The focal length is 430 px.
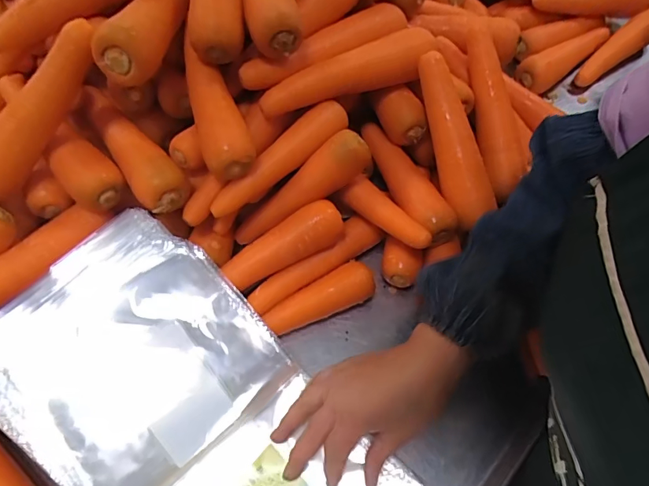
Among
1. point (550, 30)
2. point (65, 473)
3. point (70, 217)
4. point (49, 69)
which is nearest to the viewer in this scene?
point (65, 473)

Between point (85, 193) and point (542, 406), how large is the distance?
1.542 feet

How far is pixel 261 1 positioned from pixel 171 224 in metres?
0.234

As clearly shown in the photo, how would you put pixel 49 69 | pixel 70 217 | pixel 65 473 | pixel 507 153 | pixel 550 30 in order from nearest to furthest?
pixel 65 473, pixel 49 69, pixel 70 217, pixel 507 153, pixel 550 30

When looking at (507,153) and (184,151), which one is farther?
(507,153)

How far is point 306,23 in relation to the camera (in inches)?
18.75

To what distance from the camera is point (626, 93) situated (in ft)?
0.966

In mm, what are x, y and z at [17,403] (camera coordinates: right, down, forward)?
(-237, 124, 333)

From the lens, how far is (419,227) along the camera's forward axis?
0.406 meters

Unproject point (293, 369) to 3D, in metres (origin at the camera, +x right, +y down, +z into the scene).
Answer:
(-0.028, 0.116, 0.397)

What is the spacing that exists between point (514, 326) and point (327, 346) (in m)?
0.179

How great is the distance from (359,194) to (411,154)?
105mm

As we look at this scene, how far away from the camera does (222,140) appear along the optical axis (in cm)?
38.5

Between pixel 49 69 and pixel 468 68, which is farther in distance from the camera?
pixel 468 68

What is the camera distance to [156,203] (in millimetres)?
399

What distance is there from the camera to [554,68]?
63.1 centimetres

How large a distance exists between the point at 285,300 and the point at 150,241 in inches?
5.42

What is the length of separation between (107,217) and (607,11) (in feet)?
2.641

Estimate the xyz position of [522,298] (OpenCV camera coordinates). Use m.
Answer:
(0.154, 0.043, 0.335)

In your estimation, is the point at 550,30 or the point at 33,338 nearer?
the point at 33,338

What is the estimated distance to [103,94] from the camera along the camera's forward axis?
470mm

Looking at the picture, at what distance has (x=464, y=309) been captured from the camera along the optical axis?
335mm

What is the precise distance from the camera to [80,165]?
0.391 meters
